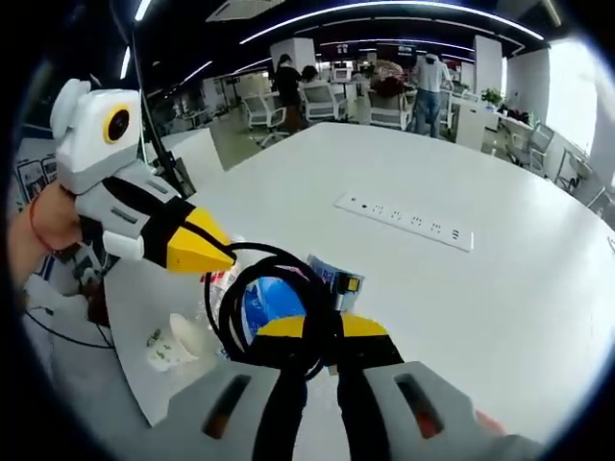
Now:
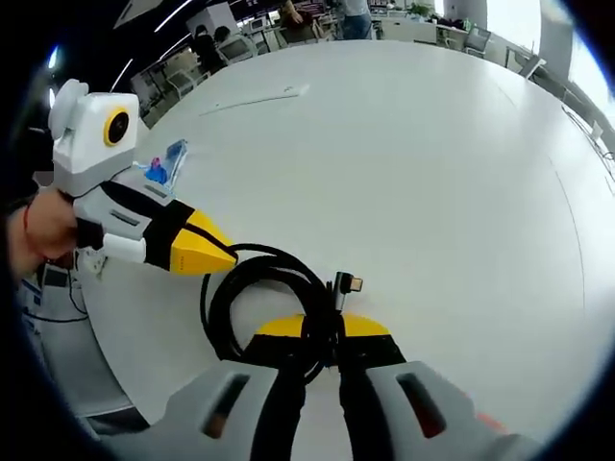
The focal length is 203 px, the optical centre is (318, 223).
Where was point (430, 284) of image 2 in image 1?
out of view
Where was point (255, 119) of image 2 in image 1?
[438, 276]
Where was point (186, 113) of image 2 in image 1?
[304, 182]
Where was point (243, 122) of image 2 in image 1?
[425, 273]
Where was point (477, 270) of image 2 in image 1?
out of view
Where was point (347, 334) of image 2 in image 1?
on the gripper
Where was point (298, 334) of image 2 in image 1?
on the gripper
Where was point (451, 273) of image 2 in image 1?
out of view
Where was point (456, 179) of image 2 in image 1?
out of view
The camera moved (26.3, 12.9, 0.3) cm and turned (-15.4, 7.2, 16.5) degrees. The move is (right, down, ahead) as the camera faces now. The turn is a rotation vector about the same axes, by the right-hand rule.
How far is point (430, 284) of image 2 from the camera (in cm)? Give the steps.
In image 1: out of view, so can't triangulate
Estimated depth ≈ 12.7 cm
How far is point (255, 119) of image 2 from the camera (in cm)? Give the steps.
In image 1: (438, 276)
Lens distortion: too large to triangulate
Estimated depth ≈ 29.5 cm
